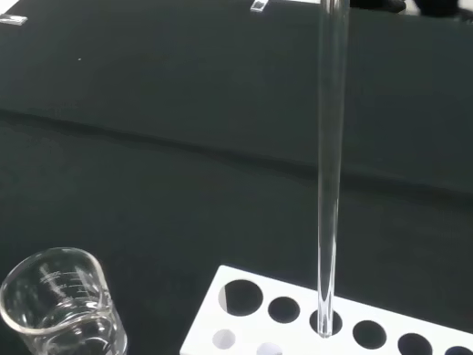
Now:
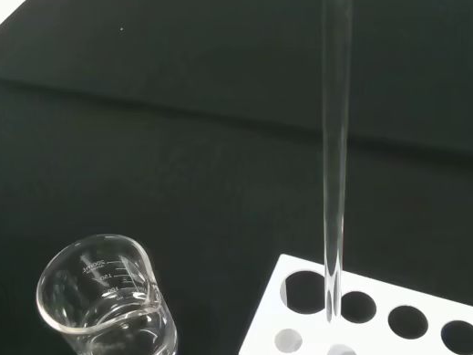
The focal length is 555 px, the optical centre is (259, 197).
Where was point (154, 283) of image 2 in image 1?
[106, 290]
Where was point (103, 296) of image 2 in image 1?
[59, 304]
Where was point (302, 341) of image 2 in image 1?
[235, 339]
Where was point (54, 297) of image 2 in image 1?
[15, 303]
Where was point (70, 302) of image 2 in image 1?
[30, 308]
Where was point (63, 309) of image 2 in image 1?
[23, 314]
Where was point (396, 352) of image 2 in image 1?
[315, 347]
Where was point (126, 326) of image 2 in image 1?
[79, 331]
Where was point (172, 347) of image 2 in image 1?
[122, 351]
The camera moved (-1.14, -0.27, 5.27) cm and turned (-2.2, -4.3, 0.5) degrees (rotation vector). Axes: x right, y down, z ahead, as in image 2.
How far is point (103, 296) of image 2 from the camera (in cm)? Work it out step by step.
Same point in image 1: (59, 304)
Lens distortion: small
Corrected for the turn = (59, 304) rotated by (2.2, 4.3, -0.5) degrees = (107, 281)
Disparity in y = 281 - 296 = -15 px
Pixels from centre = 281 - 197 = 84 px
Depth = (focal length · move down - pixels from centre · move ahead) / disparity = (555 · (-0.27) - 84 · 5.27) / (-15) = (-149.85 - 442.68) / (-15) = -592.53 / (-15) = 39.5 cm
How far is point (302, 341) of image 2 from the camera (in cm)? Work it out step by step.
Same point in image 1: (235, 339)
Lens distortion: small
Corrected for the turn = (235, 339) rotated by (2.2, 4.3, -0.5) degrees = (278, 316)
Disparity in y = 316 - 341 = -25 px
Pixels from centre = 316 - 197 = 119 px
Depth = (focal length · move down - pixels from centre · move ahead) / disparity = (555 · (-0.27) - 119 · 5.27) / (-25) = (-149.85 - 627.13) / (-25) = -776.98 / (-25) = 31.1 cm
